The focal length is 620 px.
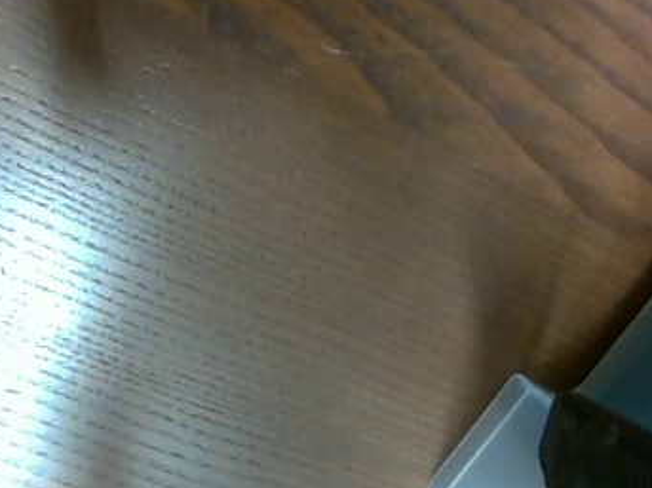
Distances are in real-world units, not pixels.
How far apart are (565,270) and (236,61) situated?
134 millimetres

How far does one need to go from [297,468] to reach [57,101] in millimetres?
149

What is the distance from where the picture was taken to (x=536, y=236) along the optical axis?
8.53 inches

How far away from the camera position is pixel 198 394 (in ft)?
0.665

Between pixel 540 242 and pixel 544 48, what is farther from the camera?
pixel 540 242

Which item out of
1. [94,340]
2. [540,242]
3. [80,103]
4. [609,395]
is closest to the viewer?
[80,103]

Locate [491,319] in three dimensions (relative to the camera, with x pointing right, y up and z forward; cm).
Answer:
(5.5, -2.6, 22.4)

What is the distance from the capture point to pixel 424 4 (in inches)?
6.99

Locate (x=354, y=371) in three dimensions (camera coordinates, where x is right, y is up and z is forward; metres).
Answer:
(0.009, -0.043, 0.216)

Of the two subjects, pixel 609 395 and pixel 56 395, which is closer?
pixel 56 395

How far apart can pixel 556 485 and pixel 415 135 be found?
12.4 cm

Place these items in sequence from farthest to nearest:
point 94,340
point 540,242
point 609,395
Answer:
point 609,395, point 540,242, point 94,340

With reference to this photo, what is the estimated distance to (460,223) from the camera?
0.679ft

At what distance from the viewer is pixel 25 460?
0.194 meters

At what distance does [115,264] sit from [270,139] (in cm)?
6.0

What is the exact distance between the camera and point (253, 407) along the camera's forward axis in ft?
0.690

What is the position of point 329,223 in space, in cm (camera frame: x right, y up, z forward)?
(0.0, 0.7, 19.4)

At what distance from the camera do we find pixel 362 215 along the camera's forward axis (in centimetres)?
19.6

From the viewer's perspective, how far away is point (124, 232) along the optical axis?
0.176 meters

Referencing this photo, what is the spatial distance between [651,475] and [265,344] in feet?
0.459

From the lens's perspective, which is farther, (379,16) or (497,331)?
(497,331)

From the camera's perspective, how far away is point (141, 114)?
0.166 meters

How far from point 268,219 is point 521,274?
9.1 centimetres
